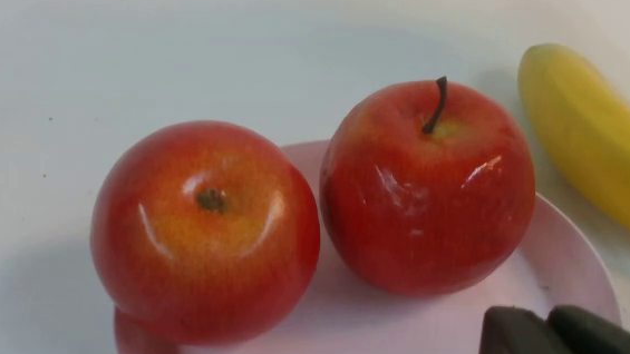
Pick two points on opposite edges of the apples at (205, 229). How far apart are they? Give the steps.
Physical size: about 6.1 cm
Edge pixels: (205, 121), (205, 344)
Size in pixels = 344 - 121 = 223 px
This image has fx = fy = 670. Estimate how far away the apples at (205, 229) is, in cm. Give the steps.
Distance = focal length * physical size / size in pixels = 670 * 6.1 / 223 = 18.3 cm
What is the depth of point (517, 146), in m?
0.197
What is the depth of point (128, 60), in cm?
31.3
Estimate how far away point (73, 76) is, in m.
0.306
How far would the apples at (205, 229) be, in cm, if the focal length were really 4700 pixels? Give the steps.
Distance = focal length * physical size / size in pixels = 4700 * 6.1 / 223 = 128.6 cm
